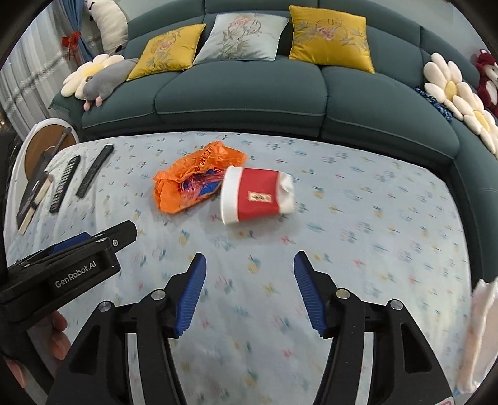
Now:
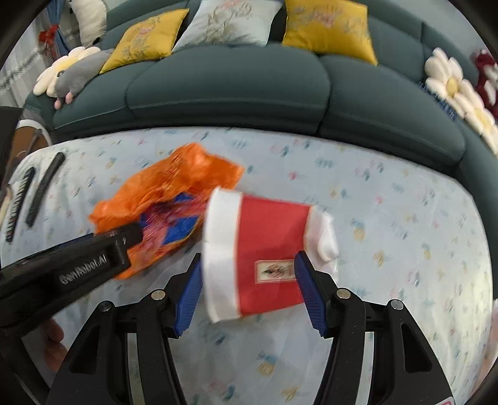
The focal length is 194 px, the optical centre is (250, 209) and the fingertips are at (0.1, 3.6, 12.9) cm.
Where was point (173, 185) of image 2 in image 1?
[206, 164]
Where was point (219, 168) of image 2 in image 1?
[233, 155]
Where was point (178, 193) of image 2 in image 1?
[209, 169]
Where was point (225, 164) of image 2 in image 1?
[237, 152]
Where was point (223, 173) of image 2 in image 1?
[235, 158]
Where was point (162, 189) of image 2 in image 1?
[199, 166]
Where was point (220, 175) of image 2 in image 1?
[234, 159]
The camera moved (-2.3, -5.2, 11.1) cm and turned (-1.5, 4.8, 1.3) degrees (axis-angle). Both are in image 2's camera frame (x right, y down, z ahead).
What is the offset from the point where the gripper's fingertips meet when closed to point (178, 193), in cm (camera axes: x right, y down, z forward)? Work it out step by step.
Same point in image 1: (209, 169)
Lens distortion: small
With the camera's turn undone = (209, 169) rotated by (1.5, -4.8, -1.3) degrees = (190, 164)
Shift in y = 164 - 193 = -29 px
Pixels from centre = 164 - 209 = -45 px
Depth = (focal length × move down - pixels from centre × move ahead) / shift = (194 × (-5.2) - (-45) × 11.1) / (-29) = (-1008.8 - (-499.5)) / (-29) = -509.3 / (-29) = 17.6 cm
Right of the camera ≈ -6.8 cm
Down from the camera ≈ -1.5 cm
From the fingertips = (right, down, depth) - fingertips = (-6.8, -1.5, 17.6) - (0.1, 3.6, 12.9) = (-6.9, -5.1, 4.7) cm
If I closed now, would that point be between the fingertips? no
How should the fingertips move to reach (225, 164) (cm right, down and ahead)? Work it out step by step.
Same point in image 1: (237, 152)
Lens distortion: small
With the camera's turn undone = (237, 152) rotated by (1.5, -4.8, -1.3) degrees = (219, 146)
Shift in y = 146 - 164 = -18 px
Pixels from centre = 146 - 209 = -63 px
Depth = (focal length × move down - pixels from centre × move ahead) / shift = (194 × (-5.2) - (-63) × 11.1) / (-18) = (-1008.8 - (-699.3)) / (-18) = -309.5 / (-18) = 17.2 cm
Right of the camera ≈ -2.3 cm
Down from the camera ≈ -4.2 cm
From the fingertips = (right, down, depth) - fingertips = (-2.3, -4.2, 17.2) - (0.1, 3.6, 12.9) = (-2.4, -7.8, 4.3) cm
If I closed now, would that point be between the fingertips? no
